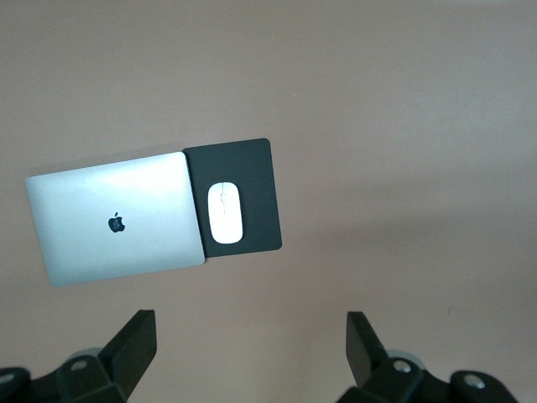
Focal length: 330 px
If the gripper drifted off the silver laptop and ended up over the white mouse, which way did it drift, left or right?
A: left
B: right
B
To correct an aim that landed on the white mouse when the silver laptop was the target, which way in the image should it move, right or left?
A: left
B: right
A
If both sat the same distance from one lamp, which of the white mouse or the silver laptop would cast the larger shadow?
A: the white mouse
B: the silver laptop
B
